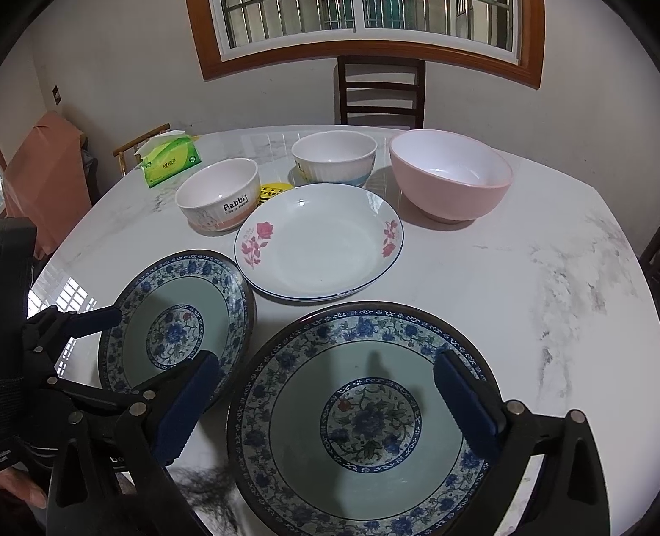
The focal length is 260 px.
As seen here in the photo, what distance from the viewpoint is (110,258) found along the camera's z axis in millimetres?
323

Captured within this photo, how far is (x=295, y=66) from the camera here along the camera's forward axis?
88.1 centimetres

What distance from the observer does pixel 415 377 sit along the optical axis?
0.587 feet

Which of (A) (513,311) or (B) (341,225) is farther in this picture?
(B) (341,225)

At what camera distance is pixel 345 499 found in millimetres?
126

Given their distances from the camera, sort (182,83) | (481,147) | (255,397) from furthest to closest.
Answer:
(182,83) > (481,147) > (255,397)

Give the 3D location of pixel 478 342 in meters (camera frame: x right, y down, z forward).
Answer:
(0.132, 0.064, 0.197)

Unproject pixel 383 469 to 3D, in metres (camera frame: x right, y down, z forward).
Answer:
(0.038, 0.139, 0.138)

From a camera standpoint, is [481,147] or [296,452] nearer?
[296,452]

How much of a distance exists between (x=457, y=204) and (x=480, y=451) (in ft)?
0.746

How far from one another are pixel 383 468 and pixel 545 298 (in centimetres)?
24.2

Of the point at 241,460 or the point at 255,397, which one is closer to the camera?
the point at 241,460

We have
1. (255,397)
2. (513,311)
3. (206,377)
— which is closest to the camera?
(206,377)

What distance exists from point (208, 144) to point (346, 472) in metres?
0.726

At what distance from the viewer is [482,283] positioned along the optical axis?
0.777ft

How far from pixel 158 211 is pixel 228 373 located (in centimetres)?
36.0

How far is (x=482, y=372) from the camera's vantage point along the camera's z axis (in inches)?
6.26

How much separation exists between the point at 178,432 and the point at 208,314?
7.22 inches

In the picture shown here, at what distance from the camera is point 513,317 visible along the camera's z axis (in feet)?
0.679

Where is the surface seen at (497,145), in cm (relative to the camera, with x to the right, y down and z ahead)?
(74.7, -55.6, 89.3)

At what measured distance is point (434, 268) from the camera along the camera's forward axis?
254mm

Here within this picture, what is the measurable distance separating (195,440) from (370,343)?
0.169 metres

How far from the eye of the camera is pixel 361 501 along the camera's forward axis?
0.124 meters
